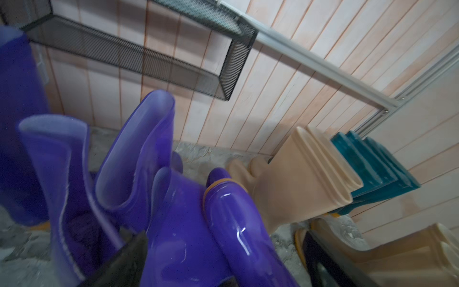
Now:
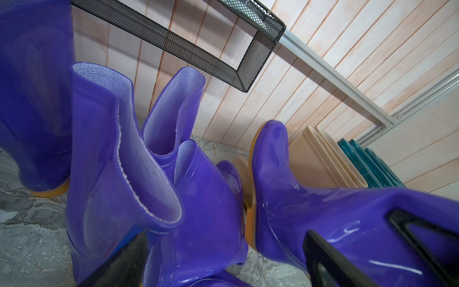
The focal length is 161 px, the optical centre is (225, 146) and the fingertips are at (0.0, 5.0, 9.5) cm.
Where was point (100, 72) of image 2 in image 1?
[53, 121]
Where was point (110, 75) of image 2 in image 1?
[65, 121]
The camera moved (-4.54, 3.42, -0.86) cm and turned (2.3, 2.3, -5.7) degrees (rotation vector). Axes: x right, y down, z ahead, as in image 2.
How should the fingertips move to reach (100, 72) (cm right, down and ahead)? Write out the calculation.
Same point in image 1: (53, 121)
Lens distortion: small
With the camera's turn undone = (53, 121) rotated by (-2.3, -2.3, 5.7) degrees = (43, 109)
Shift in x = 43 - 100 = -57 px
Pixels from centre = 43 - 225 = -182 px
Depth = (focal length · move right - pixels from centre · move ahead) / shift = (161 · (-4.54) - (-182) · (-0.86)) / (-57) = (-730.94 - 156.52) / (-57) = -887.46 / (-57) = 15.6 cm
Right of the camera ≈ -12.2 cm
Down from the camera ≈ -6.8 cm
From the fingertips = (right, down, depth) - fingertips = (-12.2, -6.8, 15.6) - (0.0, 5.0, 9.5) = (-12.2, -11.8, 6.1) cm
Between the fingers? no
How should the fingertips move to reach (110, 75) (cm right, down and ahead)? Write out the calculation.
Same point in image 1: (65, 121)
Lens distortion: small
With the camera's turn undone = (65, 121) rotated by (-2.3, -2.3, 5.7) degrees = (56, 110)
Shift in x = 56 - 110 = -54 px
Pixels from centre = 56 - 225 = -169 px
Depth = (focal length · move right - pixels from centre · move ahead) / shift = (161 · (-4.54) - (-169) · (-0.86)) / (-54) = (-730.94 - 145.34) / (-54) = -876.28 / (-54) = 16.2 cm
Right of the camera ≈ -11.6 cm
Down from the camera ≈ -6.7 cm
From the fingertips = (right, down, depth) - fingertips = (-11.6, -6.7, 16.2) - (0.0, 5.0, 9.5) = (-11.6, -11.7, 6.7) cm
Between the fingers? no
